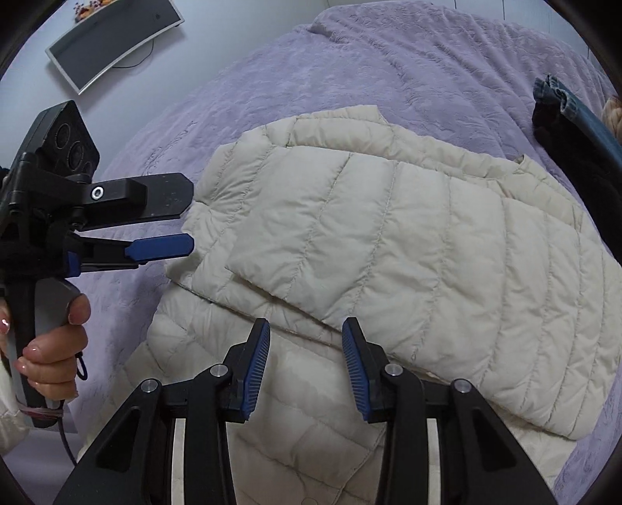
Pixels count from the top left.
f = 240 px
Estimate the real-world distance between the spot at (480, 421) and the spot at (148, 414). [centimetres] 9.6
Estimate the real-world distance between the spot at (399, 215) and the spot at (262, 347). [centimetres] 10.7
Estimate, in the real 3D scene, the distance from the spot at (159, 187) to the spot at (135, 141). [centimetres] 61.4
